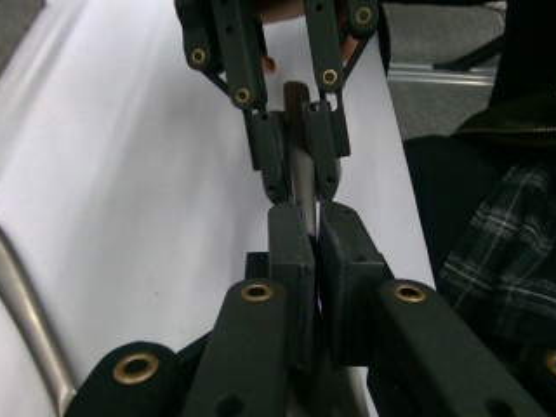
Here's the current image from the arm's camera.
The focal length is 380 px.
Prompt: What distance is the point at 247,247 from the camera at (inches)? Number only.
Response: 7.5

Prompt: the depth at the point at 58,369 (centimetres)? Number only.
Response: 15.3

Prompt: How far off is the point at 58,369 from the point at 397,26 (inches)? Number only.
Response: 56.7

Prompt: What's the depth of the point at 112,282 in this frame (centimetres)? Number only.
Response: 17.8

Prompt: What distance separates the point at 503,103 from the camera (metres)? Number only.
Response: 0.380

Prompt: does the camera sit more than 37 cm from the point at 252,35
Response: nope

